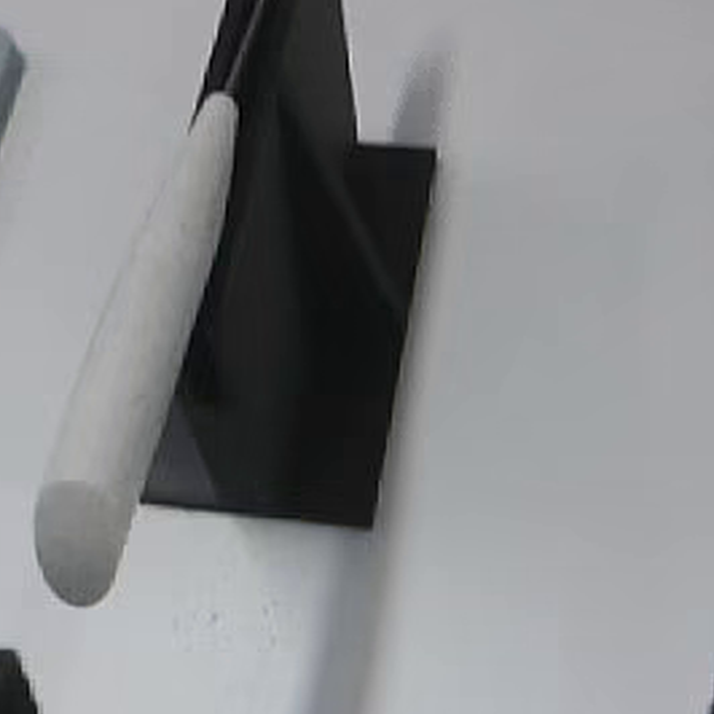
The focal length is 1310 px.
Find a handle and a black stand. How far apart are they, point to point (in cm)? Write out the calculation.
Handle: pixel (108, 436), depth ≈ 27.0 cm
Black stand: pixel (283, 414), depth ≈ 40.0 cm
Gap in the image plane ≈ 2.7 cm
Depth gap = 40.0 - 27.0 = 13.0 cm
Straight-line distance = √(gap in the image plane² + depth gap²) = √(2.7² + 13.0²) = 13.3 cm
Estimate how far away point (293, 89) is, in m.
0.364
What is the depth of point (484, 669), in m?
0.395
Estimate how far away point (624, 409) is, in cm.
43.2
